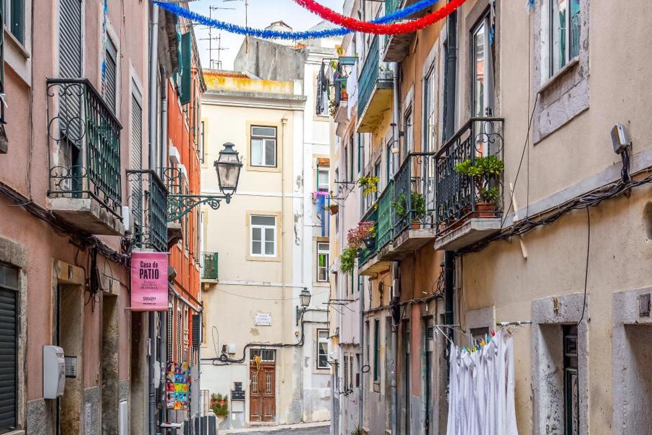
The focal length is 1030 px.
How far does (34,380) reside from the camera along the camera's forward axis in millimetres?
9241

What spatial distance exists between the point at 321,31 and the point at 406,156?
5.47 metres

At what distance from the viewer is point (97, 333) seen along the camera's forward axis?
41.0 ft

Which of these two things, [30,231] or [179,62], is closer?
[30,231]

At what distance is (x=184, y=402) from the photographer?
60.0 feet

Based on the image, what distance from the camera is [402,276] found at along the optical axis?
18.3m

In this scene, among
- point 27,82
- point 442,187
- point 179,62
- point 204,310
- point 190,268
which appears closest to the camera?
point 27,82

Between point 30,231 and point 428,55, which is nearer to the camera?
point 30,231

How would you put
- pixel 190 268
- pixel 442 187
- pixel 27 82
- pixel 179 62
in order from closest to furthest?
1. pixel 27 82
2. pixel 442 187
3. pixel 179 62
4. pixel 190 268

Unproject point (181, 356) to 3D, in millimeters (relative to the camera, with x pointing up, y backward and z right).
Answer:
(-3640, -26654, -3777)

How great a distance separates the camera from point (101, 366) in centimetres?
1318

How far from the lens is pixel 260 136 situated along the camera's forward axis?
41033 mm

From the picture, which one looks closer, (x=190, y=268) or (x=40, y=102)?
(x=40, y=102)

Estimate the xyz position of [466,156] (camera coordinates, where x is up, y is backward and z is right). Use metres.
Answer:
(0.70, -11.95, 1.61)

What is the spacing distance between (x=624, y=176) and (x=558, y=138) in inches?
70.5

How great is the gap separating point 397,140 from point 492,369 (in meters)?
9.41

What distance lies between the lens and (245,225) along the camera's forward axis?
40.1 metres

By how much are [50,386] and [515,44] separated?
5.80 metres

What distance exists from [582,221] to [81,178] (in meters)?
4.91

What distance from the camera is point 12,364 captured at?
28.2ft

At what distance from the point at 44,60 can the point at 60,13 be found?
0.96m

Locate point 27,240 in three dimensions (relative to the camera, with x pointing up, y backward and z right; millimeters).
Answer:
(-199, -8976, -2642)

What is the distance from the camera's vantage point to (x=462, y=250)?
13123mm
